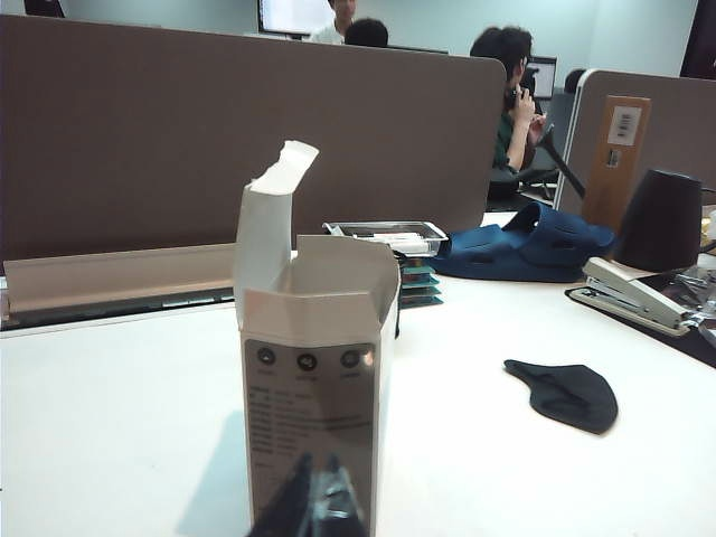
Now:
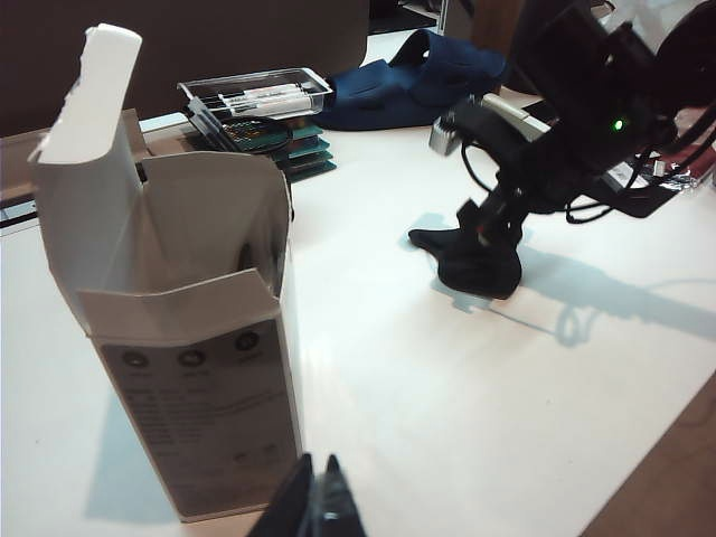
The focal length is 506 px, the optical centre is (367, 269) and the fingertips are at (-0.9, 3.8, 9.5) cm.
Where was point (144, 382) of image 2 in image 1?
[267, 380]
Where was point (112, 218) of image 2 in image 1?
[270, 264]
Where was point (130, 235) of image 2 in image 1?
[278, 284]
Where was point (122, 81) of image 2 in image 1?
[304, 166]
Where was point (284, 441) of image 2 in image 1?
[362, 479]
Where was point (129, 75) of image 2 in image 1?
[308, 165]
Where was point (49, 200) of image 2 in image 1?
[247, 221]
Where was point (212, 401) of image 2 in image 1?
[312, 410]
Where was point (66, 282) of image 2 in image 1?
[240, 280]
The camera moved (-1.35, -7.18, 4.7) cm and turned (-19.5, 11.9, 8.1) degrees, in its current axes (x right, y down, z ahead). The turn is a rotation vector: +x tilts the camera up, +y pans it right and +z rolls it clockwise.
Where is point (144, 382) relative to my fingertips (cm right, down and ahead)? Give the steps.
Match in image 1: (267, 380)
Lens distortion: small
With the camera's turn undone = (267, 380) rotated by (19.5, -11.9, -8.1) degrees = (160, 228)
Disparity in y = 228 − 382 = -154 px
Pixels from centre = 228 − 269 = -41 px
Depth = (focal length × move down − pixels from centre × move ahead) ÷ disparity = (506 × (-7.18) − (-41) × 4.7) ÷ (-154) = (-3633.08 − (-192.7)) ÷ (-154) = -3440.38 ÷ (-154) = 22.3 cm
Right of the camera ≈ -9.7 cm
Down from the camera ≈ 4.9 cm
Offset = (right, down, depth) − fingertips = (-9.7, 4.9, 22.3) − (-0.9, 3.8, 9.5) = (-8.8, 1.1, 12.8) cm
Is that point where the fingertips would close? no
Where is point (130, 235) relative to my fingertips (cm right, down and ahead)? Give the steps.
Match in image 1: (278, 284)
Lens distortion: small
With the camera's turn undone = (278, 284) rotated by (19.5, -11.9, -8.1) degrees = (146, 124)
Disparity in y = 124 − 235 = -111 px
Pixels from centre = 124 − 269 = -145 px
Depth = (focal length × move down − pixels from centre × move ahead) ÷ disparity = (506 × (-7.18) − (-145) × 4.7) ÷ (-111) = (-3633.08 − (-681.5)) ÷ (-111) = -2951.58 ÷ (-111) = 26.6 cm
Right of the camera = (x − centre x) × depth ÷ focal length = (130 − 367) × 26.6 ÷ 506 = -12.5 cm
Down from the camera = (y − centre y) × depth ÷ focal length = (235 − 269) × 26.6 ÷ 506 = -1.8 cm
Offset = (right, down, depth) − fingertips = (-12.5, -1.8, 26.6) − (-0.9, 3.8, 9.5) = (-11.6, -5.6, 17.1) cm
Is that point where the fingertips would close? no
